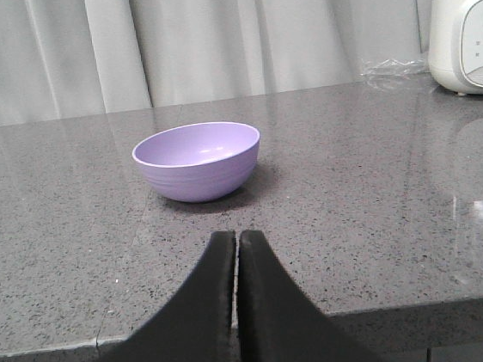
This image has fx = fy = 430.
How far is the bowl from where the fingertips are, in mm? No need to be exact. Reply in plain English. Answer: 275 mm.
